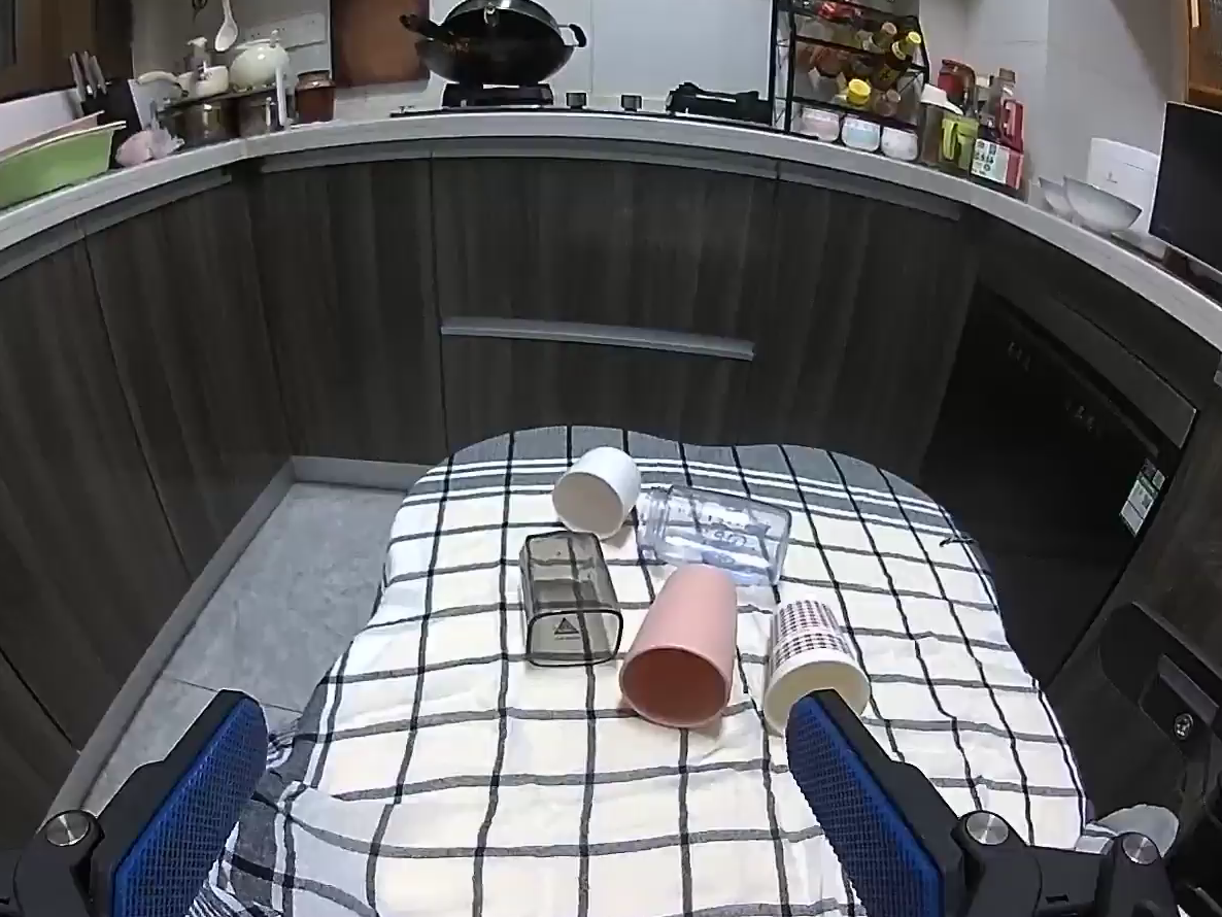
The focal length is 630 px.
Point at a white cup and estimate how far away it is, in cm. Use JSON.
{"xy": [593, 498], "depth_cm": 53.8}
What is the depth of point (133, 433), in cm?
84.1
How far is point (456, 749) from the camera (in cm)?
38.6
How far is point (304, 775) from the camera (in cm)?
36.5
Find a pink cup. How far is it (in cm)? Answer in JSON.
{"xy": [679, 665], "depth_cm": 39.7}
